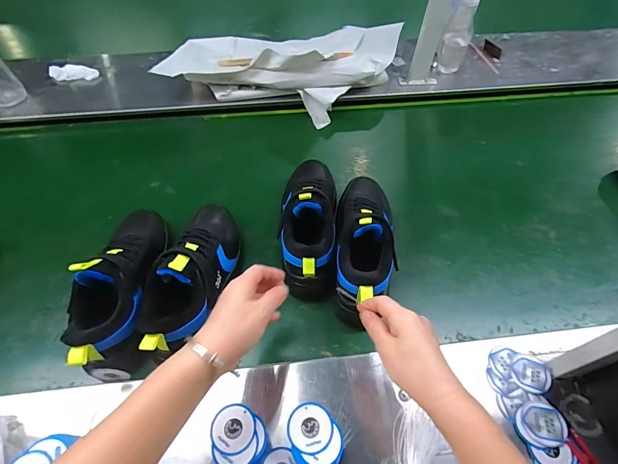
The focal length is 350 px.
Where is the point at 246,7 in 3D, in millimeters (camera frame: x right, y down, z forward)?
(-401, -1432, 2232)

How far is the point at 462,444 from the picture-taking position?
288mm

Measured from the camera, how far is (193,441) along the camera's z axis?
0.504 meters

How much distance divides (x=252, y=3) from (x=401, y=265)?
89.71 inches

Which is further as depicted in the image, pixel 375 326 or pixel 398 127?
pixel 398 127

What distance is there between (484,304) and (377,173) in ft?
1.046

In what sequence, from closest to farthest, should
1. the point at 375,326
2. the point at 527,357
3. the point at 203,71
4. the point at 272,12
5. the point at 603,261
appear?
the point at 375,326 < the point at 527,357 < the point at 603,261 < the point at 203,71 < the point at 272,12

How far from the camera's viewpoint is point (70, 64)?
2.634ft

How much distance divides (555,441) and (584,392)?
0.087m

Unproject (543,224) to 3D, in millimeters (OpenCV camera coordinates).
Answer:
(419, -14, 625)

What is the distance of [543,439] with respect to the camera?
0.407 metres

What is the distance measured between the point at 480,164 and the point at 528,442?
1.633 feet

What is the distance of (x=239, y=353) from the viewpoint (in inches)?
12.91

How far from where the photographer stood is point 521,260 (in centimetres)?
58.9

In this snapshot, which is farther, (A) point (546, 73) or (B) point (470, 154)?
(A) point (546, 73)

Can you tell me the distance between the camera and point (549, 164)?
0.703 m

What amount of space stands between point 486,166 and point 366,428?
1.812 ft

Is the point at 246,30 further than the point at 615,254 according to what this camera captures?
Yes

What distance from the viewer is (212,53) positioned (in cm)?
80.4

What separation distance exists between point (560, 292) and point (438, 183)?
0.907 ft

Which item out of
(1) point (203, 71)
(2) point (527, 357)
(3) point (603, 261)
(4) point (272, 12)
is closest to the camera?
(2) point (527, 357)

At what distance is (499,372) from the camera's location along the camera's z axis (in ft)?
1.496

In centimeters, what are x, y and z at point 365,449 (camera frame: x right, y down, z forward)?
(6.6, 25.4, 40.8)
